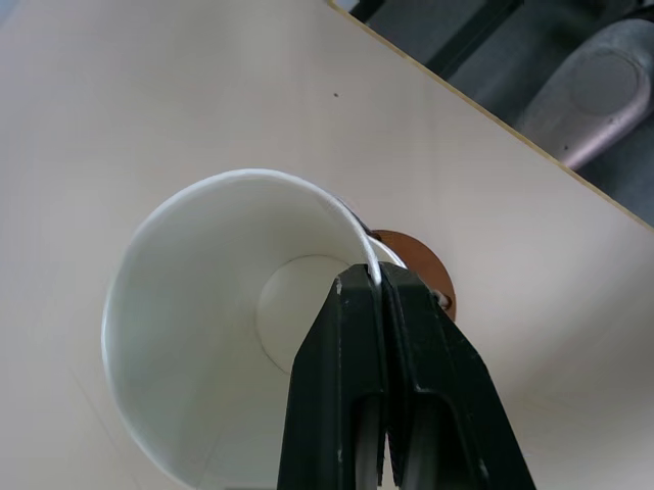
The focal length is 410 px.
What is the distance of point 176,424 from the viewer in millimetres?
105

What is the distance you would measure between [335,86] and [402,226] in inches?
4.94

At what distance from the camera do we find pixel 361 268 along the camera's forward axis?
8.7cm

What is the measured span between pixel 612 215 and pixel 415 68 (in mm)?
170

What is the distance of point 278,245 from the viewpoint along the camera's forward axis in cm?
15.0

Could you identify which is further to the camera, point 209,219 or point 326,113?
point 326,113

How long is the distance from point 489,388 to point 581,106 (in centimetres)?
42.0

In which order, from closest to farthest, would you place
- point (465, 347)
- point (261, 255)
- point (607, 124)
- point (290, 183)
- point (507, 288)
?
point (465, 347)
point (290, 183)
point (261, 255)
point (507, 288)
point (607, 124)

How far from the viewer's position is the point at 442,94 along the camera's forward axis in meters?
0.293

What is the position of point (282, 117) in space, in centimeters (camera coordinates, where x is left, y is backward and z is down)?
(3.6, -33.0, -10.6)

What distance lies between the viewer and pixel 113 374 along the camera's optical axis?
0.100 m

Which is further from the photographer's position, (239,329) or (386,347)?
(239,329)

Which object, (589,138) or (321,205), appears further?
(589,138)

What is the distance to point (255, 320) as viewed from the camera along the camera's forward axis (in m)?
0.167

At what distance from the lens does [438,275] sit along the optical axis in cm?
27.5

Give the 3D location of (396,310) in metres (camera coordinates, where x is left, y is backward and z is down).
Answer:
(-0.012, -0.071, 0.011)

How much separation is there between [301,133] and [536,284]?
204 millimetres

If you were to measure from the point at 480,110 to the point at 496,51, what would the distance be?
0.770 m

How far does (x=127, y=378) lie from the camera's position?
4.01 inches

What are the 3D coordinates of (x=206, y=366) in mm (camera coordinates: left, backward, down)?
(39, -131, 39)

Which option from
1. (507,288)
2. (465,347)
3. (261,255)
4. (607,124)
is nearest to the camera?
(465,347)

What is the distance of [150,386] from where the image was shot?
0.107 metres

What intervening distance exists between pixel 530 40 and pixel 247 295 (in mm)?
997
